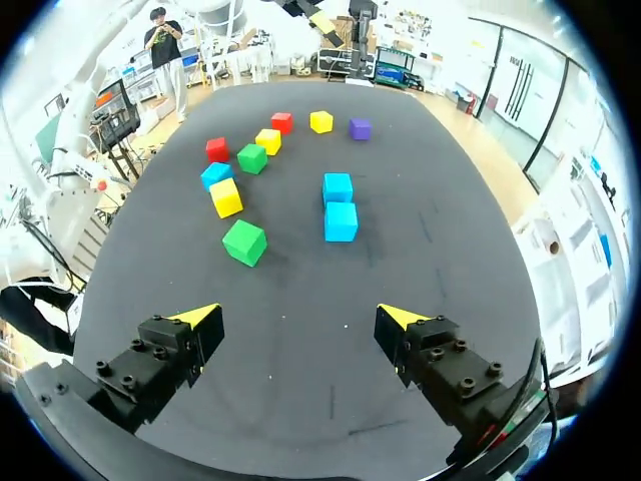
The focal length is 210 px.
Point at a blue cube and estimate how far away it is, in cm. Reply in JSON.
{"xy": [342, 219], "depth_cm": 20.6}
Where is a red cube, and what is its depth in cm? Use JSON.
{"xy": [281, 120], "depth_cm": 32.9}
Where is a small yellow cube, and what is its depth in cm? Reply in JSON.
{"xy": [322, 120], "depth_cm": 33.4}
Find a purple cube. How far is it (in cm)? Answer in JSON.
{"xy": [359, 125], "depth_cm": 32.1}
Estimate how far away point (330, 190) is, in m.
0.23
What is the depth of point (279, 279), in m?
0.20
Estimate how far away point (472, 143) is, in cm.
191.2
